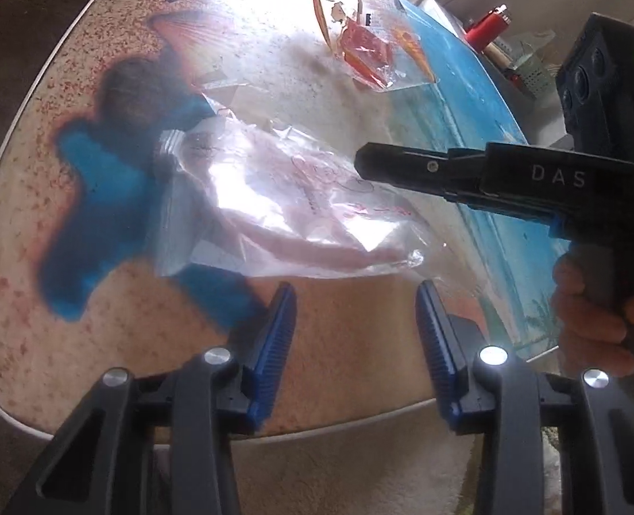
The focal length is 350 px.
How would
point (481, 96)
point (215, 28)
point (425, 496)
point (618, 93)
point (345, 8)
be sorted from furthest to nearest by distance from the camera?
point (481, 96)
point (345, 8)
point (215, 28)
point (425, 496)
point (618, 93)

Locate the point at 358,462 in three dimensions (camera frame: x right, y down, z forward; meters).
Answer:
(0.016, 0.099, 0.149)

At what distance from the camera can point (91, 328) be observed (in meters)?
0.098

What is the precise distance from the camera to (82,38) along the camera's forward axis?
0.126 metres

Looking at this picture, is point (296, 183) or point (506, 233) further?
point (506, 233)

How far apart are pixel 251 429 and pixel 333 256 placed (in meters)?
0.096

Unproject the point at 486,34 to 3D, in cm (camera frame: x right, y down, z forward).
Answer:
(54.8, -72.1, 89.0)

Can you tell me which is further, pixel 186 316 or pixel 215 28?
pixel 215 28

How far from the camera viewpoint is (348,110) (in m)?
0.226

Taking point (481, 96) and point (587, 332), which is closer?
point (587, 332)

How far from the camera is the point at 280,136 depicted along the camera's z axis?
0.581 feet

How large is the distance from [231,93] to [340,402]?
0.161 meters

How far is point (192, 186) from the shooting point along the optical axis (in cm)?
13.5

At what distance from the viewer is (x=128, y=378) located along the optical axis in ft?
0.251

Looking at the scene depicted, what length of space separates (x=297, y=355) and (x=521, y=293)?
0.717 ft

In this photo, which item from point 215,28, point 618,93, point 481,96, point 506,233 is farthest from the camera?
point 481,96

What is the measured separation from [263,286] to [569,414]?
0.381 feet

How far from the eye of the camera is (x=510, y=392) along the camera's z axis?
0.217 feet

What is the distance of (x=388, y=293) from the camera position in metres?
0.178

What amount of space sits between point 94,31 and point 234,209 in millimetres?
130

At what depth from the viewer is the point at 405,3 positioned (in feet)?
1.491

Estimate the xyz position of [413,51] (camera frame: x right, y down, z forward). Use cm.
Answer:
(9.0, -19.7, 29.0)

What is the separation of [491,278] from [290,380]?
0.182 metres
